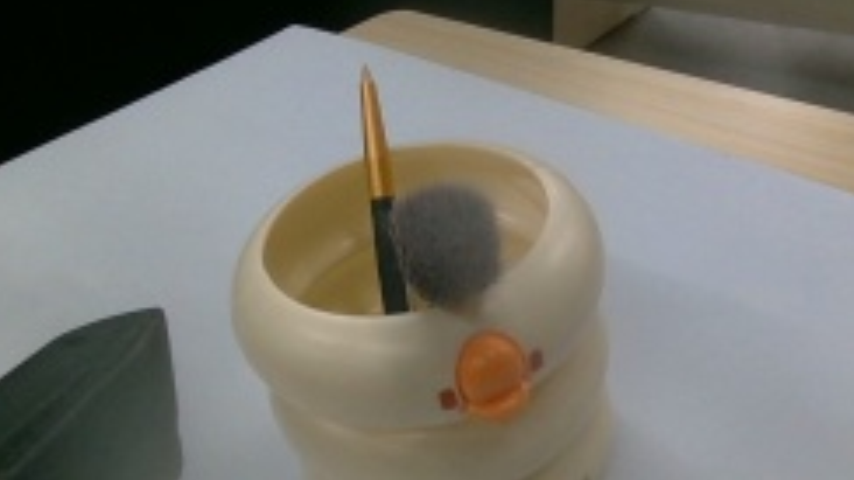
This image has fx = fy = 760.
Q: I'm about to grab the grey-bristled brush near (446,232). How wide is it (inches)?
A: I'd put it at 0.8 in.
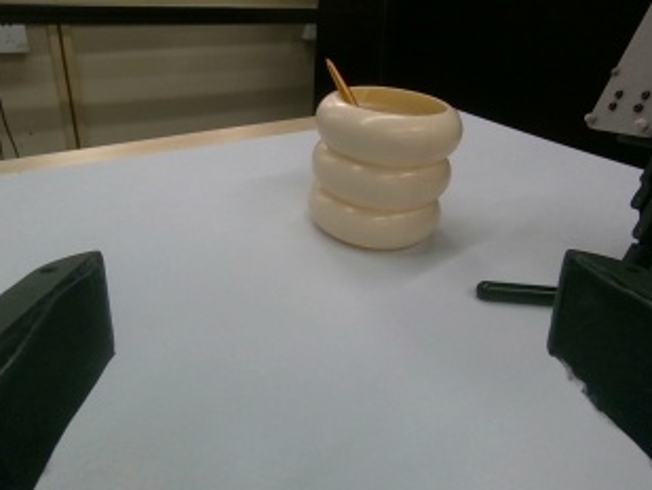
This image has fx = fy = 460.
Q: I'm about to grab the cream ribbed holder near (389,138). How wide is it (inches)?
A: I'd put it at 3.9 in.
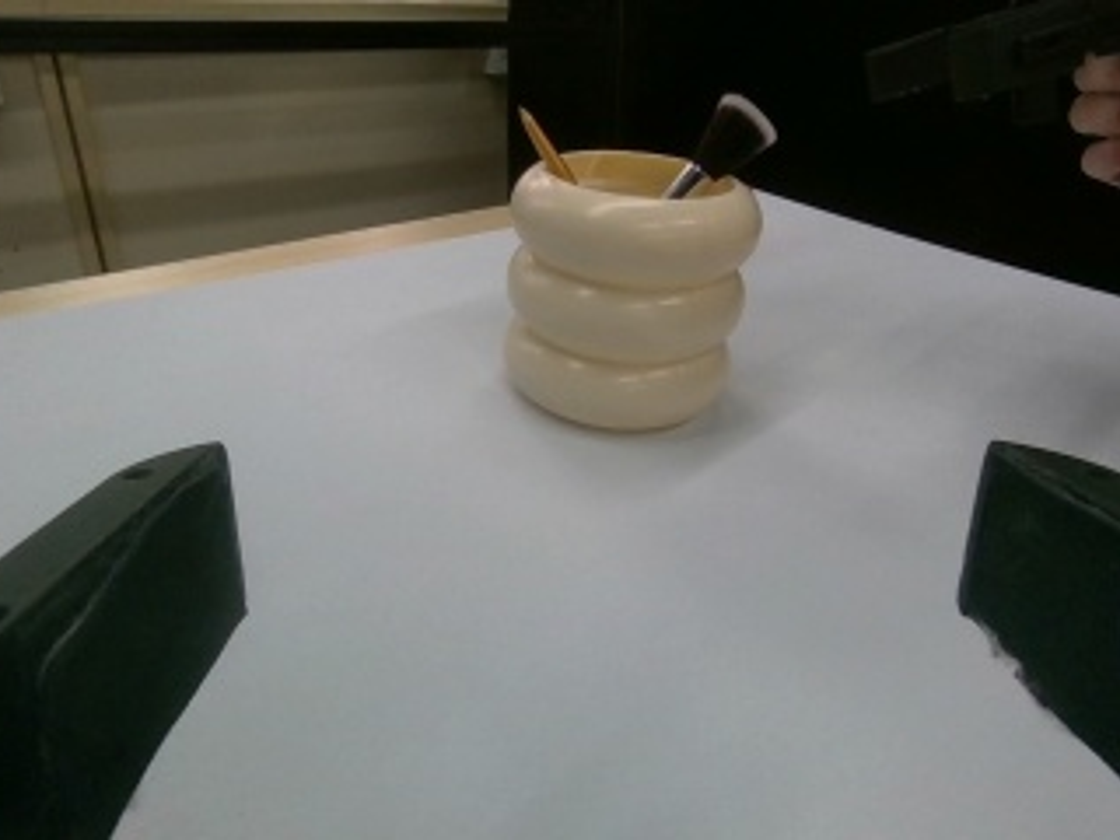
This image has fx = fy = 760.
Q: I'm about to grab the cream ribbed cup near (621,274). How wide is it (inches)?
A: I'd put it at 3.8 in.
